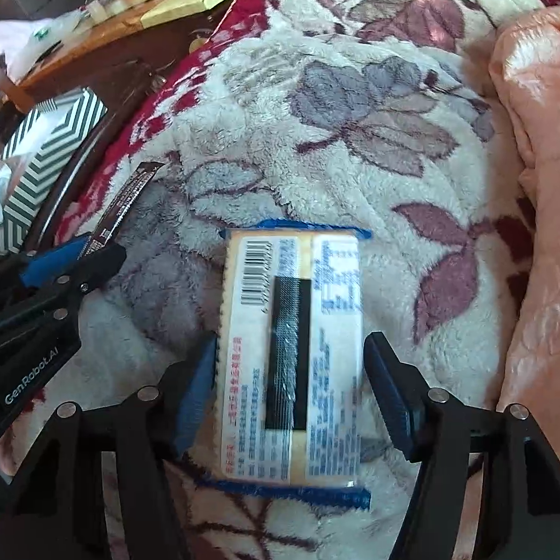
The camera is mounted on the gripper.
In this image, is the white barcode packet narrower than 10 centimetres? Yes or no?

Yes

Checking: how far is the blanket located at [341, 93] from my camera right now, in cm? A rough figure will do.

18

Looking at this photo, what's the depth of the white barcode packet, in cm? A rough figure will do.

10

